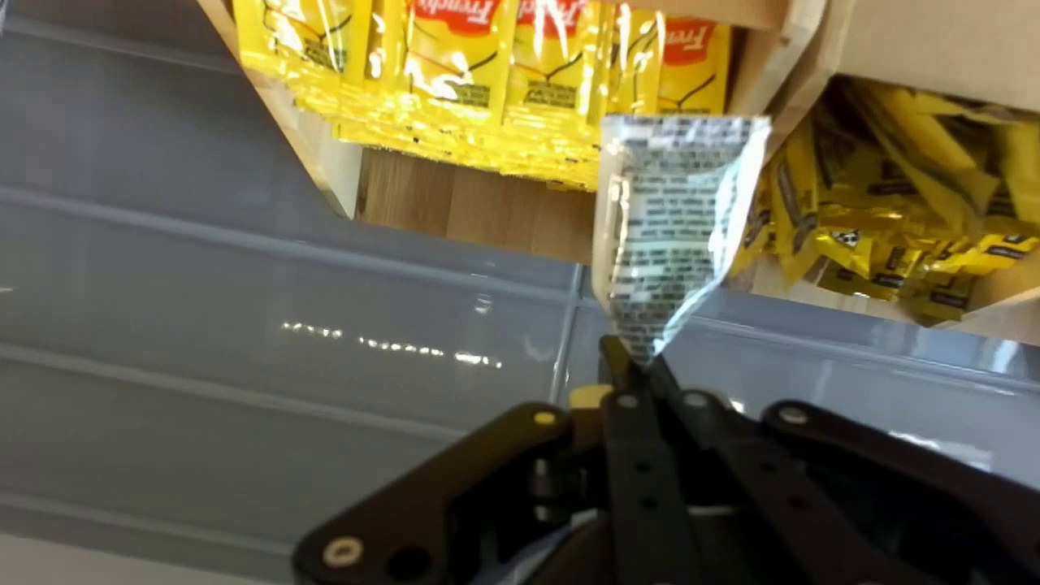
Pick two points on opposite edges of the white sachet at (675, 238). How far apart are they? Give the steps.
Real size: about 3.2 cm
Edge pixels: (593, 233), (740, 243)
Size in the image = sqrt((740 - 593)^2 + (243 - 233)^2) = 147 px
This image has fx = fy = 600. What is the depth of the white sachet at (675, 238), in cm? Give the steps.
Distance = focal length * real size / size in the image = 600 * 3.2 / 147 = 13.1 cm
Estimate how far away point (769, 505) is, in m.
0.09
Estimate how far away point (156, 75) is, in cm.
36.3
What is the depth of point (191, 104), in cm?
36.5
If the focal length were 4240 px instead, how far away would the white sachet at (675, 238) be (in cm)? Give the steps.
Distance = focal length * real size / size in the image = 4240 * 3.2 / 147 = 92.3 cm
